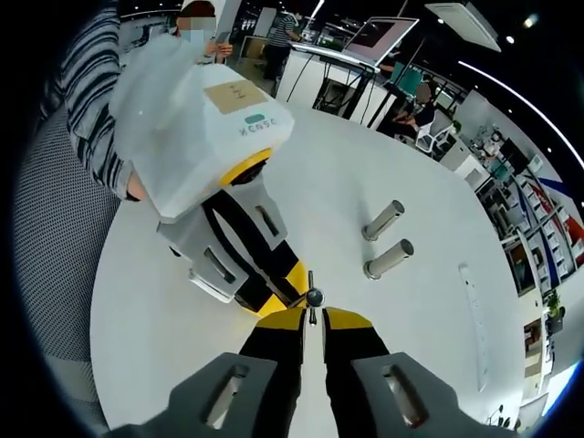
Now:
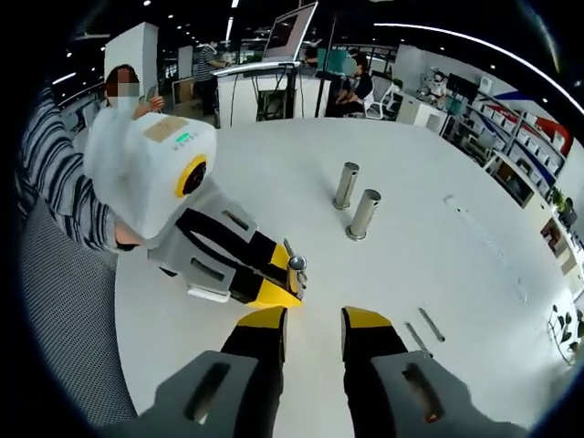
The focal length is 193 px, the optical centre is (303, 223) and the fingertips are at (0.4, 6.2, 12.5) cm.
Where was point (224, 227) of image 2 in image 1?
[253, 225]
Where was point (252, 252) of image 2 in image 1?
[272, 261]
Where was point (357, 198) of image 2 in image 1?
[390, 241]
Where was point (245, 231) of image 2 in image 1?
[272, 236]
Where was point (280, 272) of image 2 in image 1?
[291, 290]
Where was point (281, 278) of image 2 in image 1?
[290, 296]
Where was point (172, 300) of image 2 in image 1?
[168, 282]
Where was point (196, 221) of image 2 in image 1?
[226, 207]
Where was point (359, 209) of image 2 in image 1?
[387, 253]
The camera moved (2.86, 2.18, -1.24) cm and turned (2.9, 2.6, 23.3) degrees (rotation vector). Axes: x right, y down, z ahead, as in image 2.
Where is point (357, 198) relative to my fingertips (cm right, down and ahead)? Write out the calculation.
Same point in image 1: (390, 241)
Lens distortion: too large to triangulate
Estimated depth ≈ 28.6 cm
Right of the camera ≈ 8.2 cm
Down from the camera ≈ -3.8 cm
From the fingertips = (right, down, depth) − fingertips = (8.2, -3.8, 28.6) − (0.4, 6.2, 12.5) = (7.8, -10.0, 16.1) cm
Between the fingers? no
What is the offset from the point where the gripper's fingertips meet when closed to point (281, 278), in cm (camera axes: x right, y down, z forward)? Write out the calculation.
Same point in image 1: (290, 296)
Lens distortion: small
Without the rotation = (290, 296) rotated by (-2.9, -2.6, -23.3) degrees = (314, 308)
Disparity in x = 314 − 281 = 33 px
Pixels from centre = 314 − 303 = 11 px
Depth = (focal length × move right − pixels from centre × move ahead) ÷ disparity = (193 × 2.86 − 11 × (-1.24)) ÷ 33 = (551.98 − (-13.64)) ÷ 33 = 565.62 ÷ 33 = 17.1 cm
Right of the camera ≈ -2.1 cm
Down from the camera ≈ 5.1 cm
From the fingertips = (right, down, depth) − fingertips = (-2.1, 5.1, 17.1) − (0.4, 6.2, 12.5) = (-2.5, -1.1, 4.6) cm
Between the fingers? no
